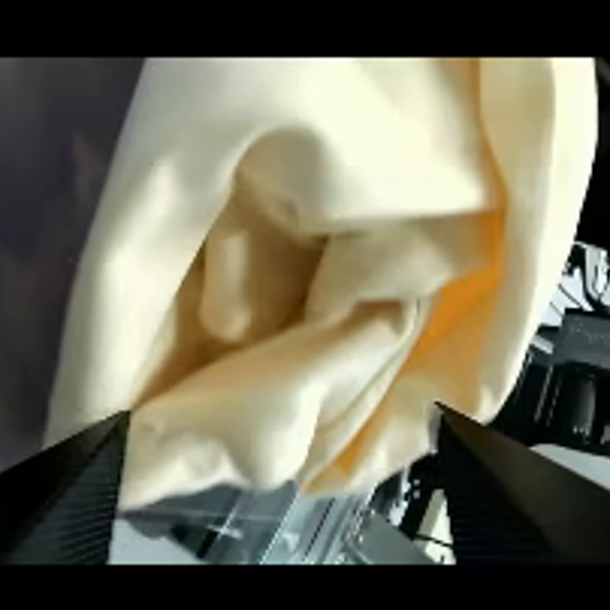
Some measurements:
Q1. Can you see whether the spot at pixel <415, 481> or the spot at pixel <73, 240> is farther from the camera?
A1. The spot at pixel <415, 481>

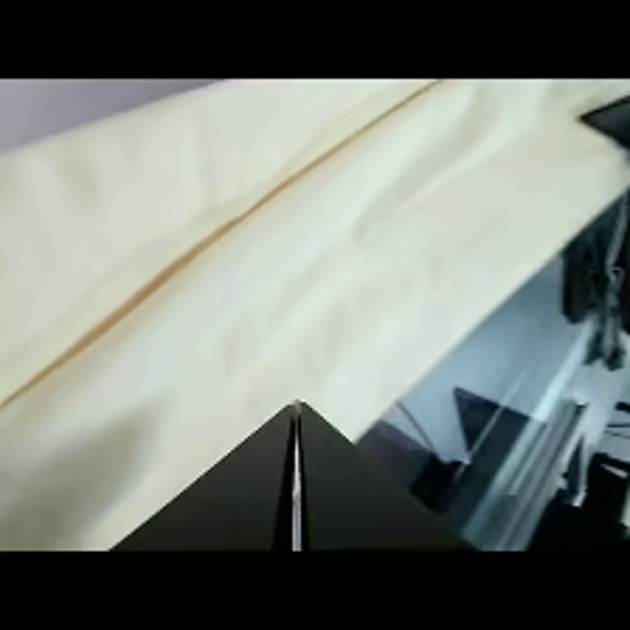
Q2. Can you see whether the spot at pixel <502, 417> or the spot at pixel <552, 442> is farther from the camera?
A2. The spot at pixel <552, 442>

